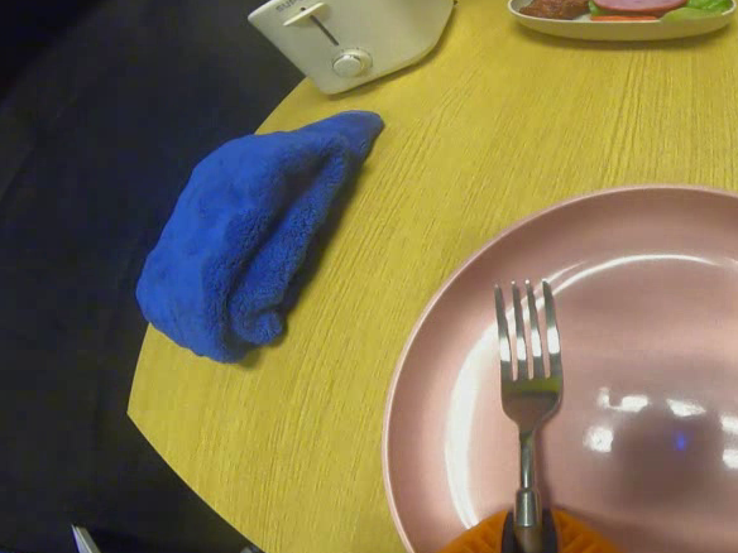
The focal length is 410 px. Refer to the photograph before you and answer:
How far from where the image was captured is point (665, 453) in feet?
0.319

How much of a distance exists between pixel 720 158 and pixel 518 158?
4.14 inches

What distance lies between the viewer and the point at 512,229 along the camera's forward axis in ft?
0.473

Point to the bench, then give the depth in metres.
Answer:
(598, 125), 0.189 metres

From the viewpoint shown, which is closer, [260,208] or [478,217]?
[478,217]

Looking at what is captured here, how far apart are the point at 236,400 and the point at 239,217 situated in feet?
0.413

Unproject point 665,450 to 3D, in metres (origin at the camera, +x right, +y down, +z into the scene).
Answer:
(0.094, 0.064, 0.098)

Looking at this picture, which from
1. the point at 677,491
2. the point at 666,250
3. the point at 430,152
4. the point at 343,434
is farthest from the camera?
the point at 430,152

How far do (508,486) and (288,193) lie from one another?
205 mm

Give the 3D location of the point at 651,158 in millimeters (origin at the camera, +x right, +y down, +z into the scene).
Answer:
(126, -74, 161)

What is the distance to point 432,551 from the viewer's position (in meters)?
0.113

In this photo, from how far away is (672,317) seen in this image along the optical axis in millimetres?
116

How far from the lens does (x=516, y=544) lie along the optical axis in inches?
3.66

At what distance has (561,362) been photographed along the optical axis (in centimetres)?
13.3

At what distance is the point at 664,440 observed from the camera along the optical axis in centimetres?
10.0

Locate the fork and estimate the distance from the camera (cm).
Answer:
[528,378], 13.5 cm

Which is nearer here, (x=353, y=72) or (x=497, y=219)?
(x=497, y=219)

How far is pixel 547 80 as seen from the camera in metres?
0.233

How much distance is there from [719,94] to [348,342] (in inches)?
10.58
